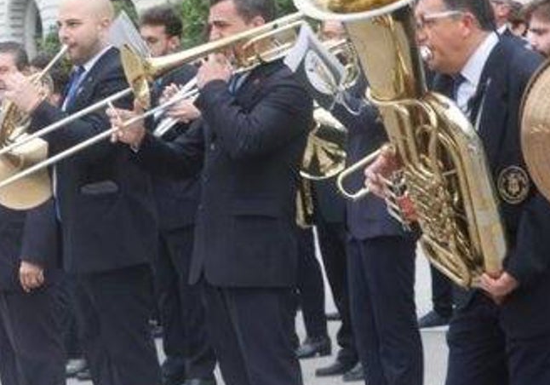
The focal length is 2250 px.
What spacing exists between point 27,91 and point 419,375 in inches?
85.2

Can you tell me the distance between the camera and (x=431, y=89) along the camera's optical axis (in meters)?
7.67

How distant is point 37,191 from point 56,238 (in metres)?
0.27

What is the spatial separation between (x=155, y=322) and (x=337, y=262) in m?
2.19

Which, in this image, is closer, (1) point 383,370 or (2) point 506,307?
(2) point 506,307

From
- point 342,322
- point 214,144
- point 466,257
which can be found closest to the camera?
point 466,257

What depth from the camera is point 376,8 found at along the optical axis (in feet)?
23.7

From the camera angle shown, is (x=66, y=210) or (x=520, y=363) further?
(x=66, y=210)

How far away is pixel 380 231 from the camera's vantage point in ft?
32.8

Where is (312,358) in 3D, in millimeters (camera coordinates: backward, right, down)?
(-13873, 228, 1020)

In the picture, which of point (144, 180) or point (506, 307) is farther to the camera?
point (144, 180)

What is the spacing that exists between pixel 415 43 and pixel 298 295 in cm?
695

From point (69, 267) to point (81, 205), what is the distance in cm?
27

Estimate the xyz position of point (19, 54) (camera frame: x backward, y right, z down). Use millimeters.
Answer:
(-10904, -1239, -666)

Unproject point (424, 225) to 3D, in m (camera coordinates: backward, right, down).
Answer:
(-7.41, 0.49, 0.11)

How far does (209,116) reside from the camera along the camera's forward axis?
8.44 m

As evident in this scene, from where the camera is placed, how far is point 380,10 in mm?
7186

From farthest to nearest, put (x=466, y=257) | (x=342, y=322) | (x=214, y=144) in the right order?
(x=342, y=322), (x=214, y=144), (x=466, y=257)

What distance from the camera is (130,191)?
31.9ft

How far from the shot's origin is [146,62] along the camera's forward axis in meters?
8.75

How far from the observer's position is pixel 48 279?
1132cm

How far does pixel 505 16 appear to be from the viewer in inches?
432

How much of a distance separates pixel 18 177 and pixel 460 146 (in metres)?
3.09
